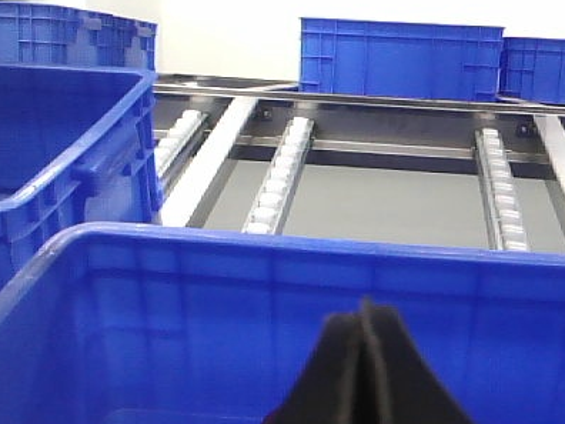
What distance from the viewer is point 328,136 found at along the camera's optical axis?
114.9 centimetres

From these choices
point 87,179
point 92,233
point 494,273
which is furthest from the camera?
point 87,179

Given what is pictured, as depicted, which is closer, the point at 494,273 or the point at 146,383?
the point at 494,273

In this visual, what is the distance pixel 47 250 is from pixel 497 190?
0.624 meters

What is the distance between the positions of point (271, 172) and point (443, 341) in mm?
516

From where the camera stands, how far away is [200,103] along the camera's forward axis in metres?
1.150

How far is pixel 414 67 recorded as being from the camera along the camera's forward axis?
145.3cm

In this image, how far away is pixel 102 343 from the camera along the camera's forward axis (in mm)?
533

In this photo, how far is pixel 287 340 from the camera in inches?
20.03

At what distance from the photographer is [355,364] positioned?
0.095m

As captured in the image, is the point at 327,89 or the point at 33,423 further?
the point at 327,89

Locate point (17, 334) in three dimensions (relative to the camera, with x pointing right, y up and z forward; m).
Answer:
(-0.152, -0.070, 0.432)

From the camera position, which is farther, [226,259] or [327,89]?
[327,89]

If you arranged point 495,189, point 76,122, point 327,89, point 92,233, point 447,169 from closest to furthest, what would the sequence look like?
1. point 92,233
2. point 76,122
3. point 495,189
4. point 447,169
5. point 327,89

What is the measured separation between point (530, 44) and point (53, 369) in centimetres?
155.2

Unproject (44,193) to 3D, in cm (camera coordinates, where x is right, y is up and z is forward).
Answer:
(-18.2, 1.5, 56.4)

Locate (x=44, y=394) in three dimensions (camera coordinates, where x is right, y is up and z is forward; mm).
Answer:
(-148, -114, 469)

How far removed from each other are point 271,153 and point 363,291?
2.179ft

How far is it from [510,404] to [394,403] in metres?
0.463

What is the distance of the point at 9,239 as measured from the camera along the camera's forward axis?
0.524 meters

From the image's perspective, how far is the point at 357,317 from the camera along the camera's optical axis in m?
0.111

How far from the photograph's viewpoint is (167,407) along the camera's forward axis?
0.559 meters

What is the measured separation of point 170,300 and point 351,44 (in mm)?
1055
